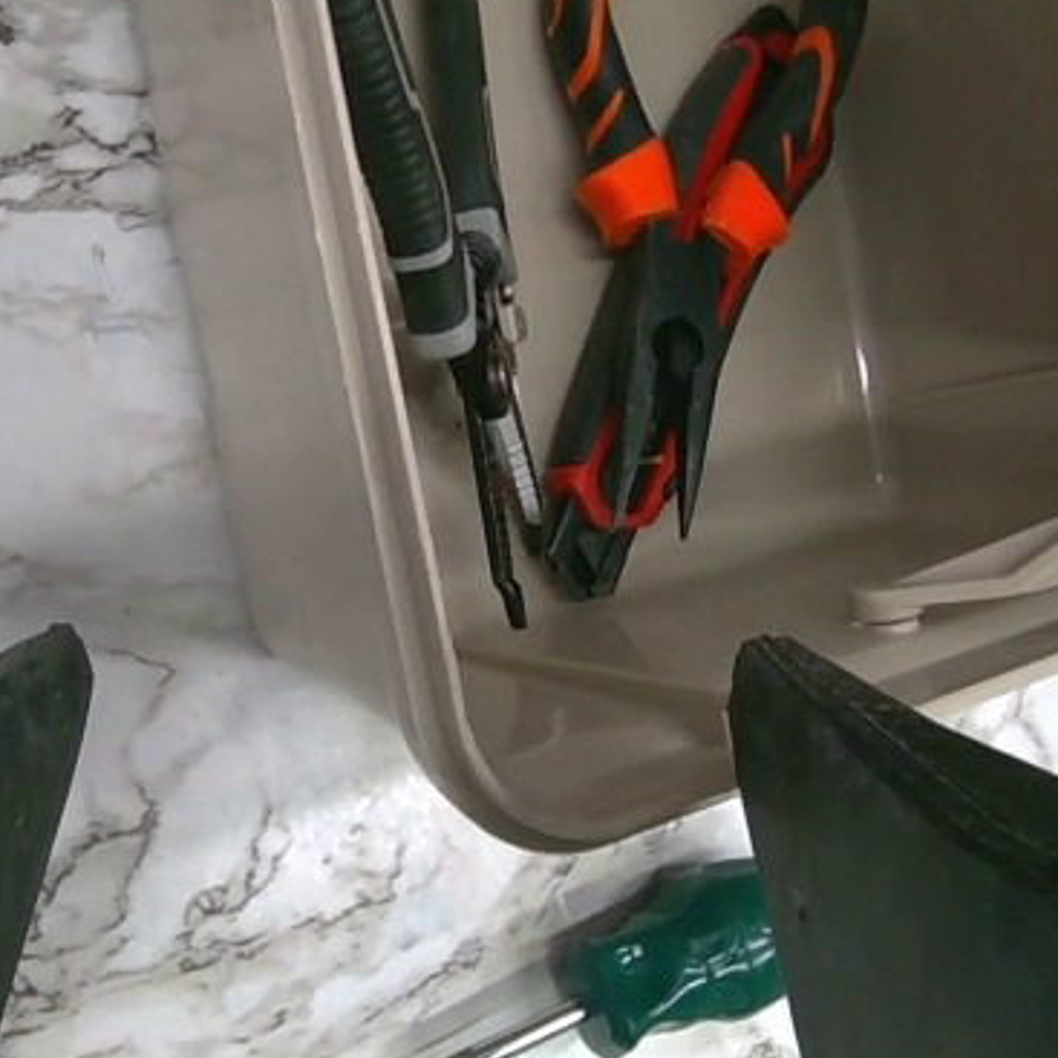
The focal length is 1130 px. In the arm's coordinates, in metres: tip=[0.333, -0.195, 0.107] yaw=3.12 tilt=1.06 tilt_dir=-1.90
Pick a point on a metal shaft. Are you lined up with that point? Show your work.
Metal shaft: at (494, 1050)
Going straight down, the gripper lands at: (340, 663)
Error right in the image: about 0.060 m
Error up in the image: about -0.085 m
Image right, in the arm's axes = (cos(yaw), sin(yaw)) = (cos(3.12), sin(3.12)) = (-1.000, 0.022)
Image up, in the arm's axes = (-sin(yaw), cos(yaw)) = (-0.022, -1.000)
Move = error right * image right + error up * image up = 0.060 * (-1.000, 0.022) + (-0.085) * (-0.022, -1.000) = (-0.058, 0.086) m
Target = tip + move = (0.333, -0.195) + (-0.058, 0.086) = (0.275, -0.109) m
Length of the move = sqrt((-0.058)^2 + 0.086^2) = 0.104 m
Lined up (within 0.02 m)? 0.104 >= 0.02, so no
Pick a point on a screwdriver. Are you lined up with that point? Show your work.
Screwdriver: at (693, 958)
Going straight down, the gripper lands at: (340, 663)
Error right in the image: about 0.100 m
Error up in the image: about -0.067 m
Image right, in the arm's axes = (cos(yaw), sin(yaw)) = (cos(3.12), sin(3.12)) = (-1.000, 0.022)
Image up, in the arm's axes = (-sin(yaw), cos(yaw)) = (-0.022, -1.000)
Move = error right * image right + error up * image up = 0.100 * (-1.000, 0.022) + (-0.067) * (-0.022, -1.000) = (-0.099, 0.069) m
Target = tip + move = (0.333, -0.195) + (-0.099, 0.069) = (0.234, -0.126) m
Length of the move = sqrt((-0.099)^2 + 0.069^2) = 0.121 m
Lined up (within 0.02 m)? 0.121 >= 0.02, so no
